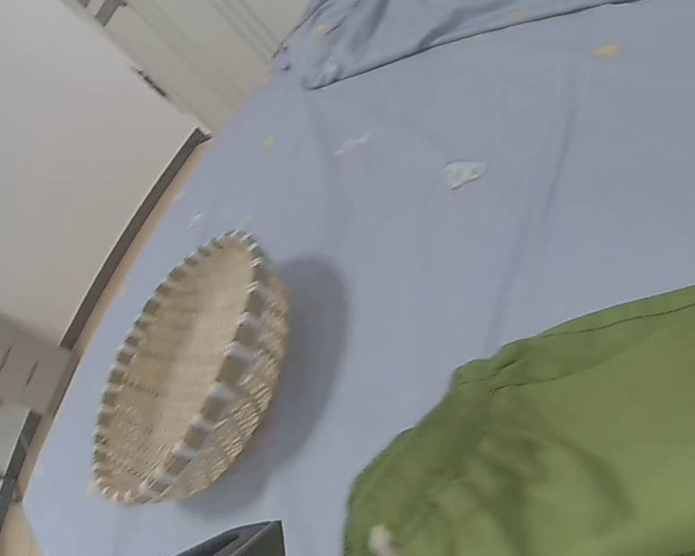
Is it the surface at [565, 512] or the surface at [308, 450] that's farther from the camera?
The surface at [308, 450], I'd say.
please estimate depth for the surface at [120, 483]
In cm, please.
It's roughly 43.3cm from the lens.
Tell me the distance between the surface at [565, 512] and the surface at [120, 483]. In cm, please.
Around 42.5cm, point to point.
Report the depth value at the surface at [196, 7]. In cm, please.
That's 155.4cm.
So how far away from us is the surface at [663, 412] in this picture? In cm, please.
18.3cm.
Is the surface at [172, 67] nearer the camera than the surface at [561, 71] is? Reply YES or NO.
NO
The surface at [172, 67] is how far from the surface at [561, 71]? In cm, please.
Roughly 190.7cm.
